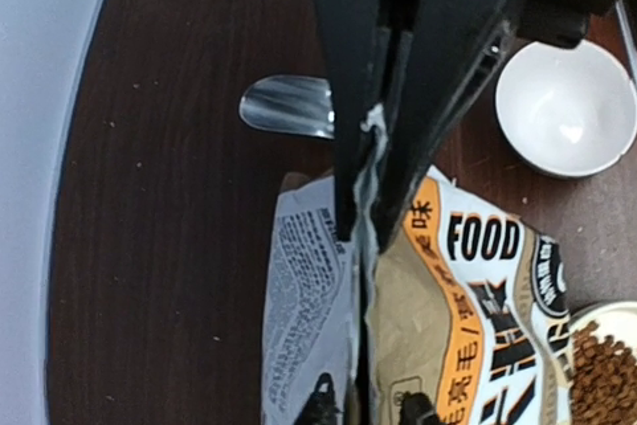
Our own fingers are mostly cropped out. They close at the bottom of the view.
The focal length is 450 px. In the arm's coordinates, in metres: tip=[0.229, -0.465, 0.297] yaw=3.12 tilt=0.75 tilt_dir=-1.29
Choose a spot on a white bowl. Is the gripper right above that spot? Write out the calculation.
White bowl: at (568, 111)
Going straight down, the gripper lands at: (375, 407)
Offset right in the image ≈ 0.111 m
Offset up in the image ≈ 0.188 m
Image right, in the arm's axes = (cos(yaw), sin(yaw)) = (cos(3.12), sin(3.12)) = (-1.000, 0.022)
Image up, in the arm's axes = (-sin(yaw), cos(yaw)) = (-0.022, -1.000)
Move = offset right * image right + offset up * image up = 0.111 * (-1.000, 0.022) + 0.188 * (-0.022, -1.000) = (-0.115, -0.186) m
Goal = tip + move = (0.229, -0.465) + (-0.115, -0.186) = (0.114, -0.651) m
Distance to move = sqrt((-0.115)^2 + (-0.186)^2) = 0.219 m
Lined up (within 0.02 m)? 0.219 >= 0.02, so no
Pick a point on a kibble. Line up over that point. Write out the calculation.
Kibble: at (615, 400)
Going straight down, the gripper lands at: (375, 407)
Offset right in the image ≈ 0.126 m
Offset up in the image ≈ -0.055 m
Image right, in the arm's axes = (cos(yaw), sin(yaw)) = (cos(3.12), sin(3.12)) = (-1.000, 0.022)
Image up, in the arm's axes = (-sin(yaw), cos(yaw)) = (-0.022, -1.000)
Move = offset right * image right + offset up * image up = 0.126 * (-1.000, 0.022) + (-0.055) * (-0.022, -1.000) = (-0.125, 0.058) m
Goal = tip + move = (0.229, -0.465) + (-0.125, 0.058) = (0.104, -0.407) m
Distance to move = sqrt((-0.125)^2 + 0.058^2) = 0.138 m
Lined up before moving (within 0.02 m)? 0.138 >= 0.02, so no
